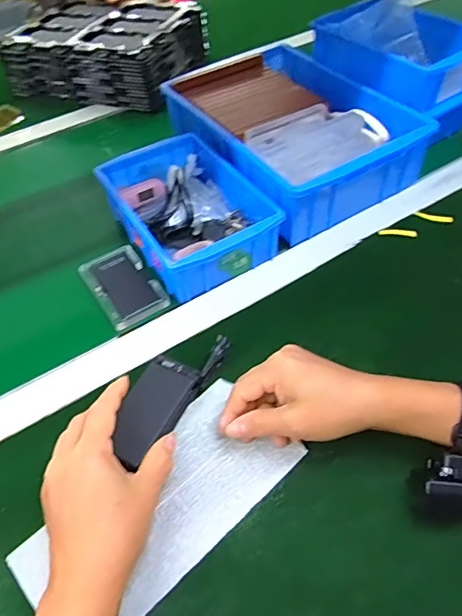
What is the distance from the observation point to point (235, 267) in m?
0.501

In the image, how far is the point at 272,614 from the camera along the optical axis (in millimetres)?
315

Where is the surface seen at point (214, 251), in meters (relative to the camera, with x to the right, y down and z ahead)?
(-0.017, -0.055, 0.469)

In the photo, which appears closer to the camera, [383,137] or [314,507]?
[314,507]

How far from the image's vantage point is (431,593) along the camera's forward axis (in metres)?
0.319

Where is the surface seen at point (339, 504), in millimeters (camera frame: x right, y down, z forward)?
(82, 148, 360)

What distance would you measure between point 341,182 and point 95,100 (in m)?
0.476

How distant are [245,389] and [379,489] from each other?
12.7 centimetres

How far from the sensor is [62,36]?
2.580 ft

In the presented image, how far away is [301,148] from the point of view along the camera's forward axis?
523 mm

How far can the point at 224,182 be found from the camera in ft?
1.867

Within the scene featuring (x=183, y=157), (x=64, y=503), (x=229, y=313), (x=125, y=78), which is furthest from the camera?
(x=125, y=78)

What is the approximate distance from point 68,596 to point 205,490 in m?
0.122

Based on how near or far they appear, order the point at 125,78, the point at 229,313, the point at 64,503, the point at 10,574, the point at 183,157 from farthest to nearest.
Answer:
the point at 125,78 > the point at 183,157 > the point at 229,313 > the point at 10,574 > the point at 64,503

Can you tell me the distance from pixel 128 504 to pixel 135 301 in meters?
0.234

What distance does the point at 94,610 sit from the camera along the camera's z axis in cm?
27.2

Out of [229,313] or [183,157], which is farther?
[183,157]

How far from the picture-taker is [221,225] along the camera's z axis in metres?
0.532

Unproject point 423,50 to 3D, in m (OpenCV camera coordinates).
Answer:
(0.267, -0.357, 0.666)

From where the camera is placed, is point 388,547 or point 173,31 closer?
point 388,547

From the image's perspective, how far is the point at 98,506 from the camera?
0.981 feet

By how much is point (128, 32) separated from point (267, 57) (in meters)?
0.241
